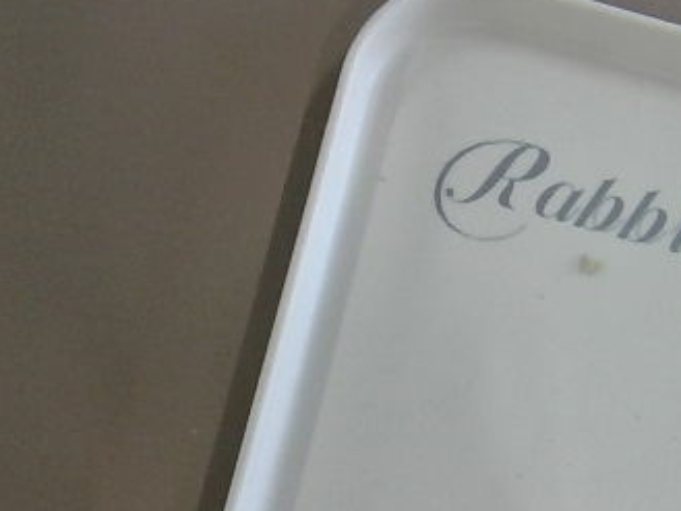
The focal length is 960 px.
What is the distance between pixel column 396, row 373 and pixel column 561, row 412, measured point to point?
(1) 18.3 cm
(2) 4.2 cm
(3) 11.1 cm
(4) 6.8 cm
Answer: 2
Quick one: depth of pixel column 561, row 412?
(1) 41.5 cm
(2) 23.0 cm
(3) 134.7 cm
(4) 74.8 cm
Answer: 2
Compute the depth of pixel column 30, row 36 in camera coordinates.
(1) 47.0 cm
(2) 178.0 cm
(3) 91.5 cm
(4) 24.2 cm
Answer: 4
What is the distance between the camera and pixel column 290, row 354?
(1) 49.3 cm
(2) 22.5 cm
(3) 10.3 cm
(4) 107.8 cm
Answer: 2
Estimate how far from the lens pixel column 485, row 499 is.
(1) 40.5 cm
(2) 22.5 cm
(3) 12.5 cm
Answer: 2
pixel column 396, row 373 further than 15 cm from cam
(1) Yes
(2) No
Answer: 1
